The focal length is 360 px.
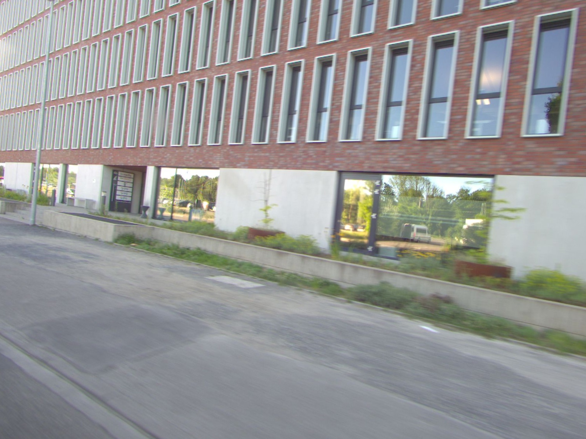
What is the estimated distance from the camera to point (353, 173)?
12.0 m

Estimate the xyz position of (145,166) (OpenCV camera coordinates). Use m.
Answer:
(-7.57, -2.62, 19.33)

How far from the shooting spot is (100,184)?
22115 millimetres

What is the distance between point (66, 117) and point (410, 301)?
2662 centimetres

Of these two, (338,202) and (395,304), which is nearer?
(395,304)

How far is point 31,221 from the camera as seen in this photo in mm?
15045

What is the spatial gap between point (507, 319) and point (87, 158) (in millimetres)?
24374

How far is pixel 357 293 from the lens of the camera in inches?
283

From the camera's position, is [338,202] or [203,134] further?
[203,134]

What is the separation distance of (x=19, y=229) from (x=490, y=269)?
15.5m

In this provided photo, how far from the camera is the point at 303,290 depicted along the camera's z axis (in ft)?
25.7

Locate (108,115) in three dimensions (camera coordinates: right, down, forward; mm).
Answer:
(-10754, -5839, 22099)

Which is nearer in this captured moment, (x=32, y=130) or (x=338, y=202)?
(x=338, y=202)

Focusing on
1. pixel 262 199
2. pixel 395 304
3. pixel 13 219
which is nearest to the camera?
pixel 395 304

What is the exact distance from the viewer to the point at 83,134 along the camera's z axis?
77.9 feet

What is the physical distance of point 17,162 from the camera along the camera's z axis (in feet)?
101

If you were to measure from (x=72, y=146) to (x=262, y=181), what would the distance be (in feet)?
55.4

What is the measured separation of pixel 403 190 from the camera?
56.8 ft

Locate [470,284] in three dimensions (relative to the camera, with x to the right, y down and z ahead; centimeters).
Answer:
(363, 128, 713)

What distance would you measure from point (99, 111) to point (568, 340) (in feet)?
82.7

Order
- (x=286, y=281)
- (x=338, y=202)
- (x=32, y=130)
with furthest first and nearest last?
(x=32, y=130) → (x=338, y=202) → (x=286, y=281)

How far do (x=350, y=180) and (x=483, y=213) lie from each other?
428 cm

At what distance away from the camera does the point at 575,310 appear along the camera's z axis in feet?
18.6
